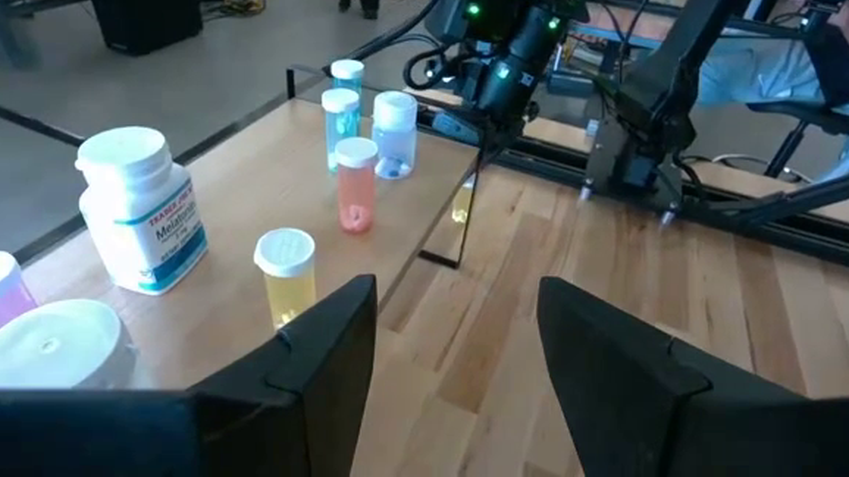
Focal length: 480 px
**Against the yellow bottle located at [284, 256], is the white bottle located at [137, 198] positioned right or left in this shot?**
Left.

**As the frame is displayed, does the pink bottle located at [356, 148] sit down or up from the yellow bottle located at [284, 256]?**
Up.

**Moving the pink bottle located at [356, 148] toward the white bottle located at [137, 198]: is that a move to the left or to the right in this view?**
Left.

